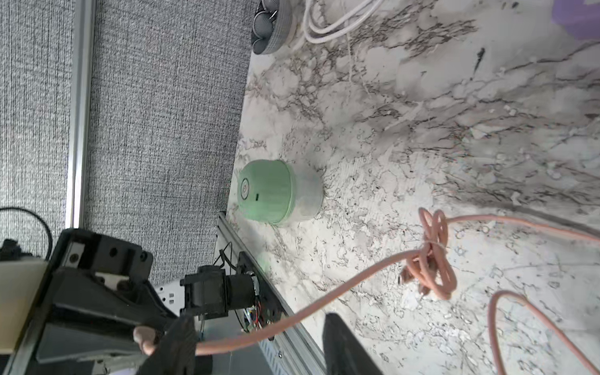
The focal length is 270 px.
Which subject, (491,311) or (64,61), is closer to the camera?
(491,311)

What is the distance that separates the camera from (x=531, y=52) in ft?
0.75

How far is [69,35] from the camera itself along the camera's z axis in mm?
523

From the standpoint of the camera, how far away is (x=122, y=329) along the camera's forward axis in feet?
0.52

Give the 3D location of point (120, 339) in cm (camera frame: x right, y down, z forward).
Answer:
(-11.2, 8.9, 15.3)

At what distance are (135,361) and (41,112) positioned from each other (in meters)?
0.67

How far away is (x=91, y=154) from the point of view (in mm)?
602

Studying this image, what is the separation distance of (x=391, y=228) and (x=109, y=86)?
69.3 cm

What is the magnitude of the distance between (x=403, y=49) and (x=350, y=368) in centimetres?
33.0

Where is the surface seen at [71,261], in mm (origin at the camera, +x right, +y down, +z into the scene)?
(-163, 50, 169)

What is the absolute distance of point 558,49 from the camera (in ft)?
0.71

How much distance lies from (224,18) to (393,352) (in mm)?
784

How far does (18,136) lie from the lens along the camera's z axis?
0.51 m

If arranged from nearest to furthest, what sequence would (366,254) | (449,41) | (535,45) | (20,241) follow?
(535,45) < (449,41) < (366,254) < (20,241)

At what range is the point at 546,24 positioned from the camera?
0.734 ft

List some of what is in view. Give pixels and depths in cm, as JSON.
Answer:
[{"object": "mint-green grinder", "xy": [269, 190], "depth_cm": 35.9}]

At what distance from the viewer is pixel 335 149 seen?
0.41 m

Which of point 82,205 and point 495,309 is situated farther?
point 82,205
